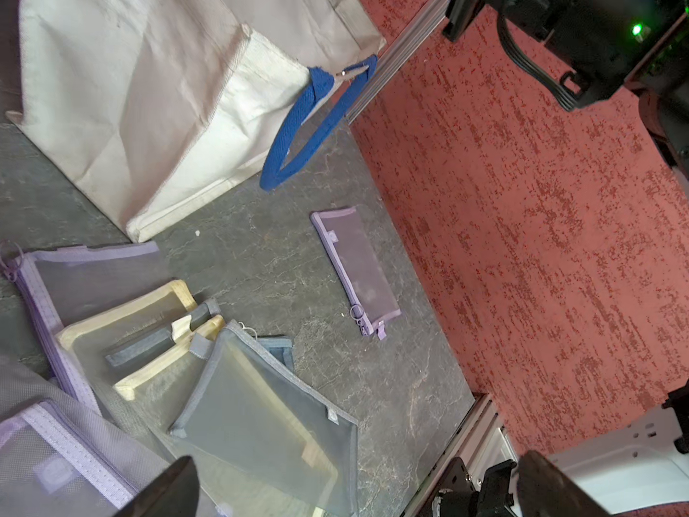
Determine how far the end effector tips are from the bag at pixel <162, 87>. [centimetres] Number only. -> 29.5
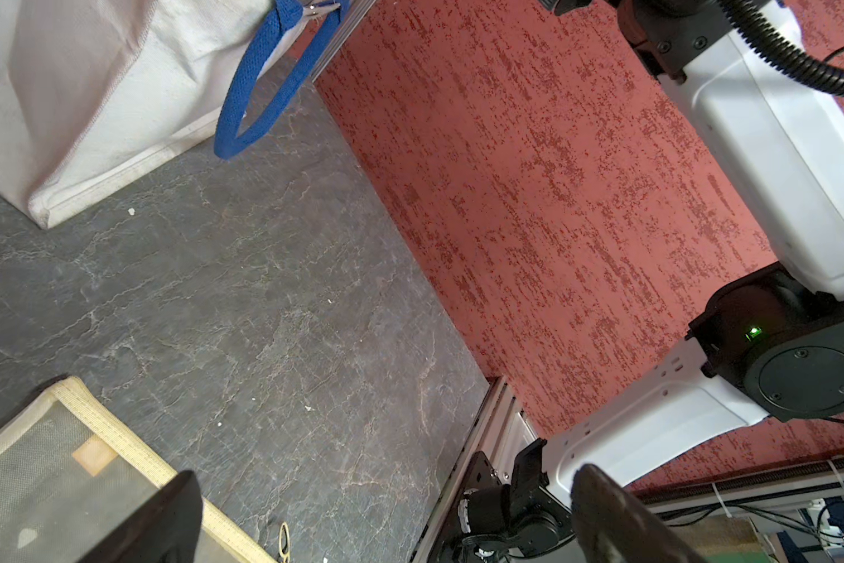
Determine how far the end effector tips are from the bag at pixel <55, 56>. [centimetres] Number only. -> 31.0
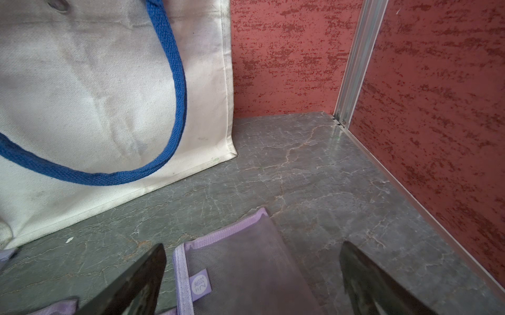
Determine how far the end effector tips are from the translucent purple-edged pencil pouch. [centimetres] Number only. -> 11.1
